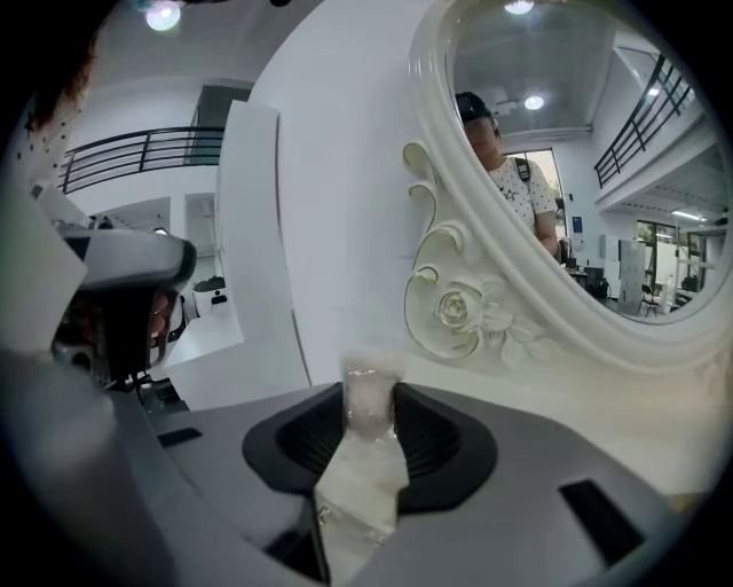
Can you tell how far the spot at (211, 298) is from the camera?
(A) 2.602 m
(B) 1.333 m
B
Which is farther out, the spot at (302, 287) or the spot at (215, 286)?
(A) the spot at (302, 287)
(B) the spot at (215, 286)
B
Estimate how far from the lens the spot at (391, 280) is.
(A) 0.204 m
(B) 0.550 m
(C) 0.124 m
(D) 0.335 m
D
Find the distance between the spot at (251, 248) and the camera.
(A) 0.382 m
(B) 0.231 m
(C) 0.632 m
(D) 1.044 m
C
Which sits further from the lens, the spot at (393, 214) or the spot at (498, 366)?
(A) the spot at (498, 366)
(B) the spot at (393, 214)
B
How far do you reckon the spot at (302, 287) is from the spot at (498, 366)?
(A) 1.306 m
(B) 0.640 m
B
What is the true 3D distance from the spot at (393, 214) to the spot at (251, 248)?
(A) 1.337 m
(B) 0.638 m
B
